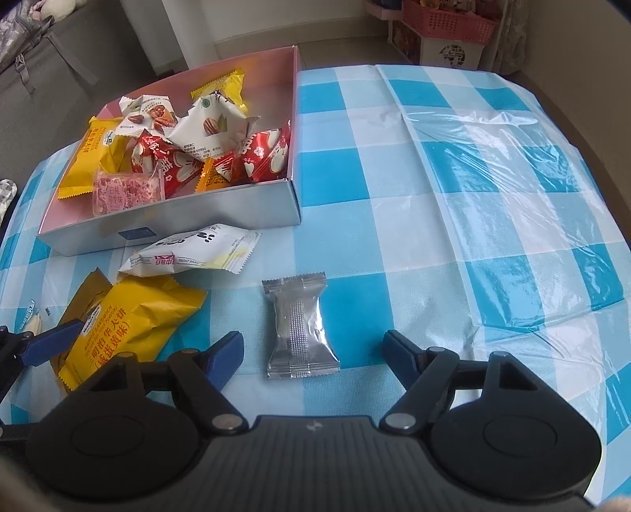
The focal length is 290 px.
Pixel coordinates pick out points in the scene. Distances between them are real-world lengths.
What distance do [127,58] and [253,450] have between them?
1133mm

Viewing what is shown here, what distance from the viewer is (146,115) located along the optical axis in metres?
0.21

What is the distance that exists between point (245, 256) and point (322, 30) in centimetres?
121.3

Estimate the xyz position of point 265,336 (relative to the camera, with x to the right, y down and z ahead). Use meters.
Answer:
(-0.029, 0.041, 0.172)

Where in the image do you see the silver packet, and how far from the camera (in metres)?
(300,327), 0.153 metres

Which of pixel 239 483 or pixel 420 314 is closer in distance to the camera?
pixel 239 483

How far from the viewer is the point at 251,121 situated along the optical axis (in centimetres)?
18.3

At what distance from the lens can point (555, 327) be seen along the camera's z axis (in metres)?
0.15

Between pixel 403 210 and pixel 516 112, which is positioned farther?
pixel 516 112

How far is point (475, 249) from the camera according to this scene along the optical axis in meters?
0.18

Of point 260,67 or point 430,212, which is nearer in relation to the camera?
point 430,212

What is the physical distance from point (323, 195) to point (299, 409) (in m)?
0.15

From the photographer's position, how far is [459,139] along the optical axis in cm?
22.4

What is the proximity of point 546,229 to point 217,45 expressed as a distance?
1257mm

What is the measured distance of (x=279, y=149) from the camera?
0.17m

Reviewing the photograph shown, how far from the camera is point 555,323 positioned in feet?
0.50

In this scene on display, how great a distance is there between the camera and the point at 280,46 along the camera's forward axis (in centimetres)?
95.4

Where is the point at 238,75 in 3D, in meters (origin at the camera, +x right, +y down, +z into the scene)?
(-0.080, -0.210, 0.261)
